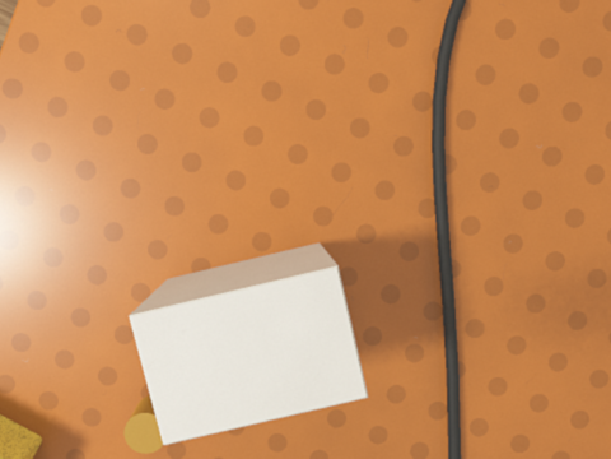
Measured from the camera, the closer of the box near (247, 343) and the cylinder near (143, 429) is the box.
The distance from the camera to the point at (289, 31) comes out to 11.1 inches.
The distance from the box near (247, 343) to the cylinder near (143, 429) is 4.0 inches.
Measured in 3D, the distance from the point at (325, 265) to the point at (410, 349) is 4.4 inches.
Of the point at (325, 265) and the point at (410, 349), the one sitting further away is the point at (410, 349).
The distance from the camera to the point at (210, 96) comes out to 11.1 inches.
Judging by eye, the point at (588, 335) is 12.2 inches from the camera.
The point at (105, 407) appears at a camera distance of 11.6 inches.
